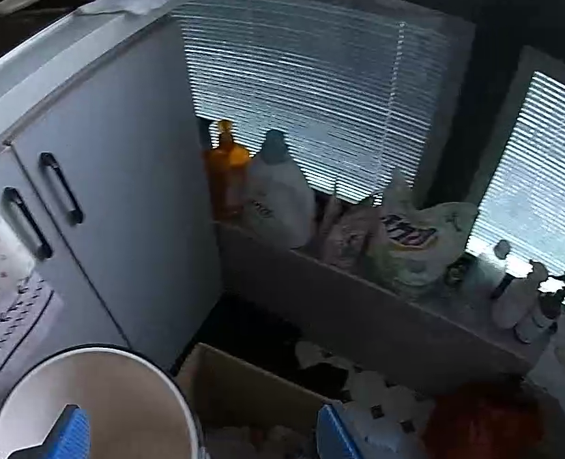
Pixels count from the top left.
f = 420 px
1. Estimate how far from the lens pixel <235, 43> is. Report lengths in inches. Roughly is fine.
29
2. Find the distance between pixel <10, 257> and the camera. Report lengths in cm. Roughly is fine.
37
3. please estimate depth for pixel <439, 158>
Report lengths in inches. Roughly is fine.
29
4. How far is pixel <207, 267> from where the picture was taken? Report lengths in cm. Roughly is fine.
99
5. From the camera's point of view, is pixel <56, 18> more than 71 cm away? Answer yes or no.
No
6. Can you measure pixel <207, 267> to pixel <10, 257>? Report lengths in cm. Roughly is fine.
63
